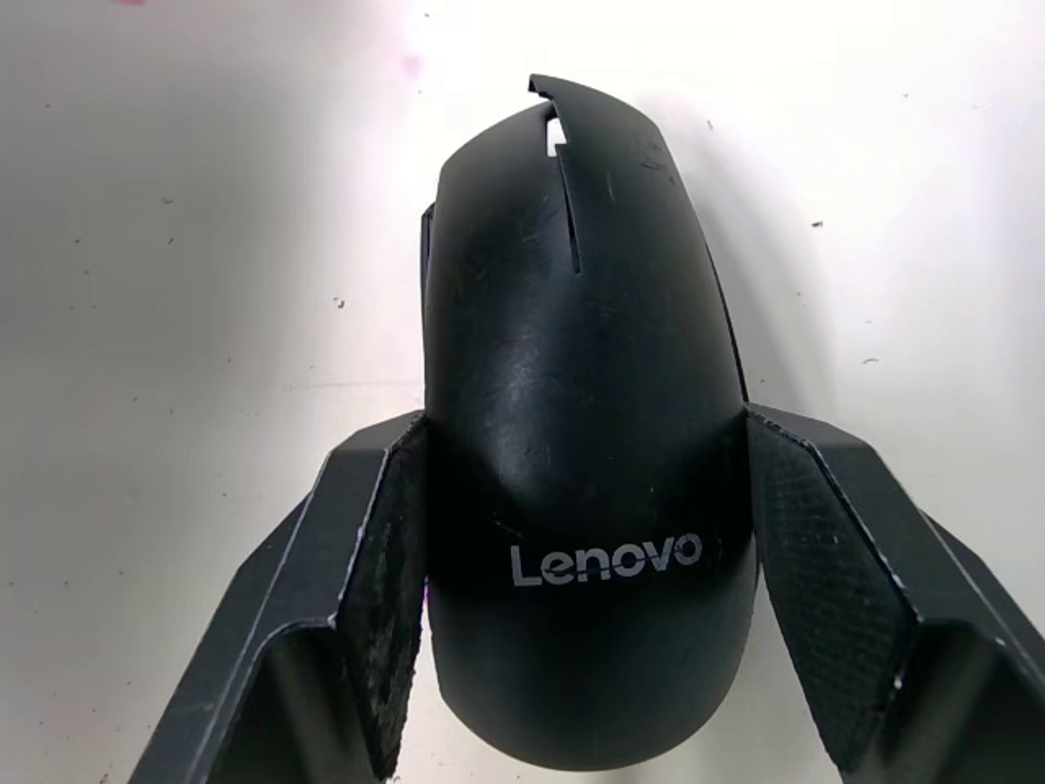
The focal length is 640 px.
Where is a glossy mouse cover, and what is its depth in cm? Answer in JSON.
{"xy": [593, 554], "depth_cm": 8.1}
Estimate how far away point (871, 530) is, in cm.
6.1
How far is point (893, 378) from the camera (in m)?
0.14
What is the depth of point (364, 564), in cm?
6.2
